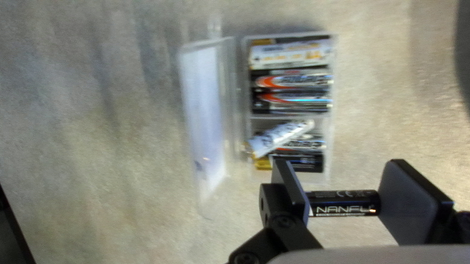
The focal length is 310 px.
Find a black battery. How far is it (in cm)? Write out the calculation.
Position in the image: (344, 202)
Edges: (343, 190), (343, 216)
Span in pixels = 216 − 190 = 26 px
True span ≈ 1.3 cm
Distance from the camera = focal length × true span / span in pixels = 310 × 1.3 / 26 = 15.5 cm
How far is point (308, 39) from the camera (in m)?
0.186
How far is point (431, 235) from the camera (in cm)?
12.2
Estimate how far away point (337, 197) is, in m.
0.154
